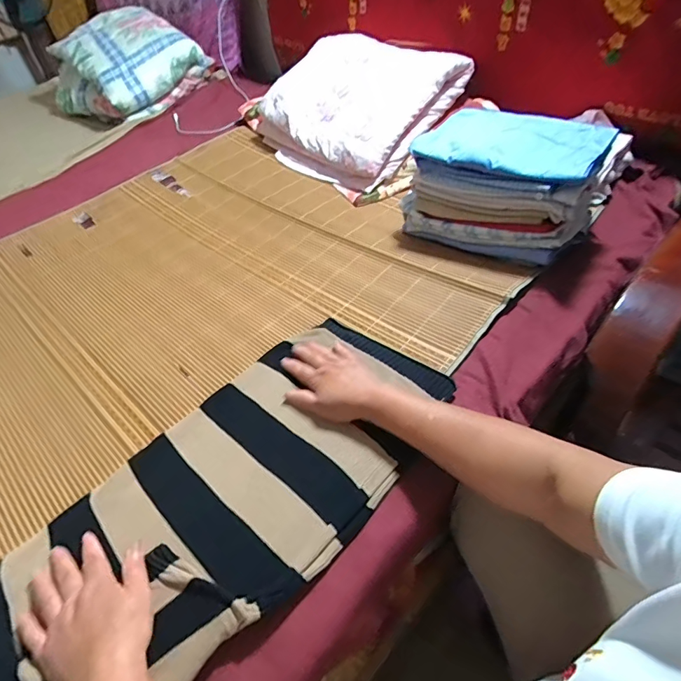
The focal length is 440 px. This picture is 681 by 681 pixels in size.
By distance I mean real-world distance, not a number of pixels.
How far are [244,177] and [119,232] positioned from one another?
1.130 feet

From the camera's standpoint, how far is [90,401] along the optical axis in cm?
65.1

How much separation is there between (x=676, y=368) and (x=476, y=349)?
0.34m

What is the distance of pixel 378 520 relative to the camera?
1.599ft

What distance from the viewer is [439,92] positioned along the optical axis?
3.334 feet

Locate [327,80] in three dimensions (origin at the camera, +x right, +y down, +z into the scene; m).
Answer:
(-0.034, -0.677, 1.142)

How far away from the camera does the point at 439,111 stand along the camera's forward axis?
1026 millimetres

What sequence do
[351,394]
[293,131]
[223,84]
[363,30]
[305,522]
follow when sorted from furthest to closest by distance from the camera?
[223,84] → [363,30] → [293,131] → [351,394] → [305,522]

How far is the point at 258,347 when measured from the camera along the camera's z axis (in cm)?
69.4

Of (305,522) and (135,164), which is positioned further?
(135,164)

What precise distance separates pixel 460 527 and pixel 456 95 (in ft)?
3.18

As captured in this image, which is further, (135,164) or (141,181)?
(135,164)

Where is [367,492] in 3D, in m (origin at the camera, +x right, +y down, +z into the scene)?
(0.031, 0.173, 0.500)

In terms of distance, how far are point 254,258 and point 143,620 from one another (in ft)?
2.10

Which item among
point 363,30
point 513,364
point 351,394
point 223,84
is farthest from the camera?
point 223,84

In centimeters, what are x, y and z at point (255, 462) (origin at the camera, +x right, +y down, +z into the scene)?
(-10.6, 15.2, 54.5)

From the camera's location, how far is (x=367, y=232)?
2.908 feet

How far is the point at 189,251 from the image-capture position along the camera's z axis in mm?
933

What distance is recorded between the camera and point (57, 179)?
1212mm

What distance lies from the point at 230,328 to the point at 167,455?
0.25 meters

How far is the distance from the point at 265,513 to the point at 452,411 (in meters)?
0.24

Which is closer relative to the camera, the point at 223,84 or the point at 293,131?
the point at 293,131

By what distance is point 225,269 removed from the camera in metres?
0.87
